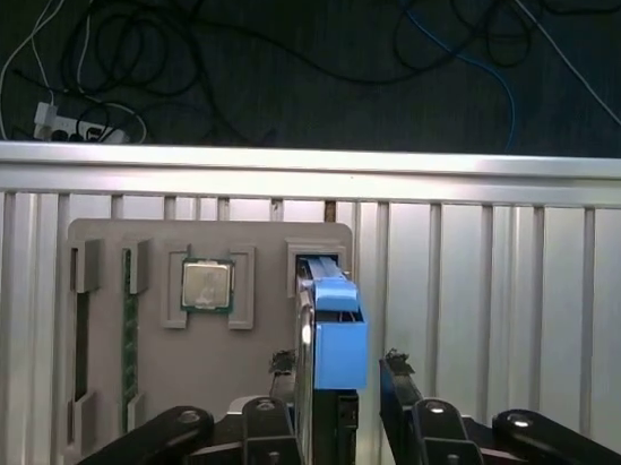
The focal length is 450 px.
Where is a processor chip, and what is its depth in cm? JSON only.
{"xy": [205, 277], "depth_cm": 31.2}
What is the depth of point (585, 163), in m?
0.337
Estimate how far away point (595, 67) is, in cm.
116.6
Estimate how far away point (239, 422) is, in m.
0.110
